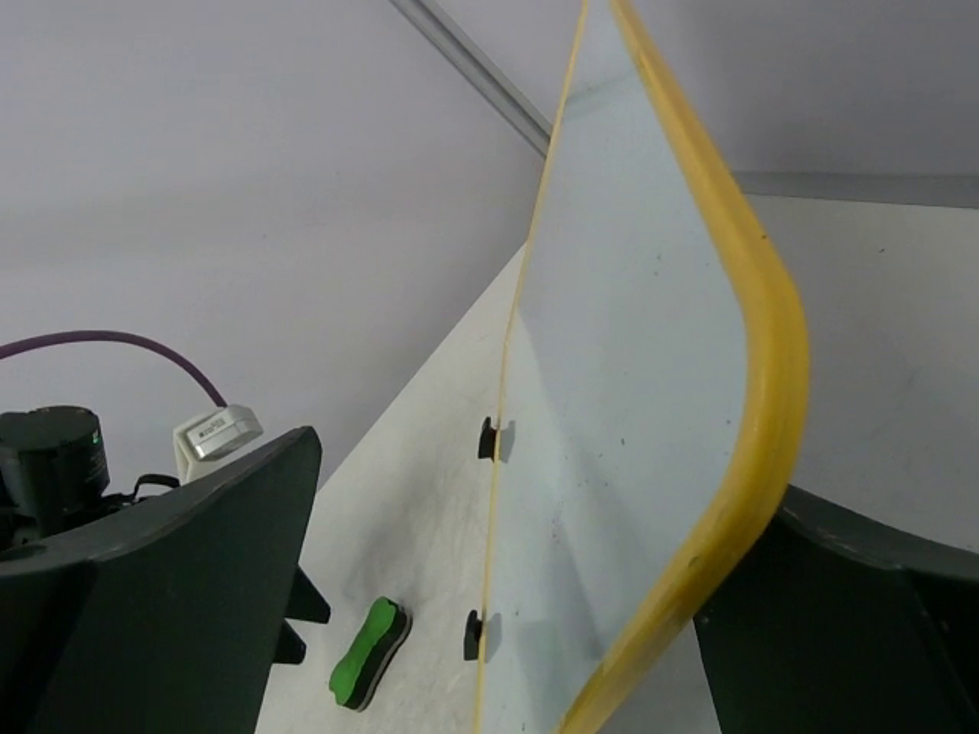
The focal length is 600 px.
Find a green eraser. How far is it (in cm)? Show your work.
Location: (355, 679)
Opposite edges: (340, 705), (397, 606)
Size in the image = √((397 − 340)² + (705 − 606)²) = 114 px
Real size ≈ 7.5 cm
Depth = focal length × real size / size in the image = 600 × 7.5 / 114 = 39.5 cm
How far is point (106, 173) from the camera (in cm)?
63.7
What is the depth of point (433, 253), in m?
0.759
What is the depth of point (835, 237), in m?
0.332
